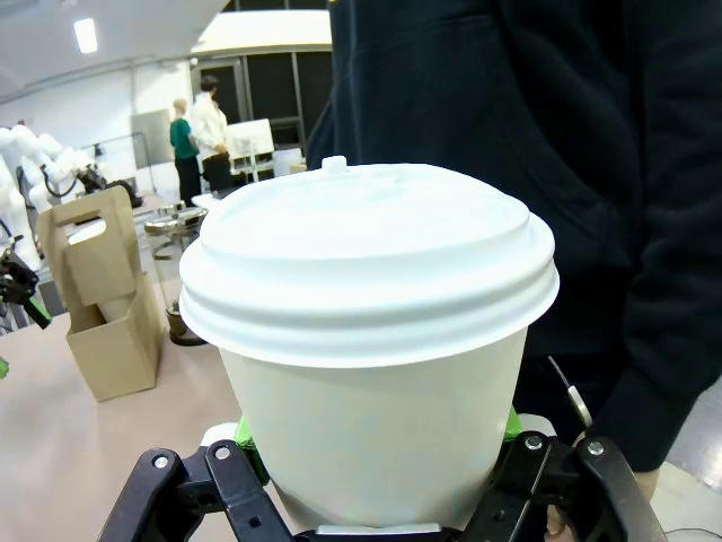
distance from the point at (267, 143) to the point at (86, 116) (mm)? 2925
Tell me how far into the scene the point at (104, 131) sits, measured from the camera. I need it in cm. 493.3
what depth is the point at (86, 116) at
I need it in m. 4.714
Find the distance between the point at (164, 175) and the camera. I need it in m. 5.481
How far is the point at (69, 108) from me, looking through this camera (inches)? 178.5
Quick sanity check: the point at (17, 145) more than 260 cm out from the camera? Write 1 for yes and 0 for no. 0
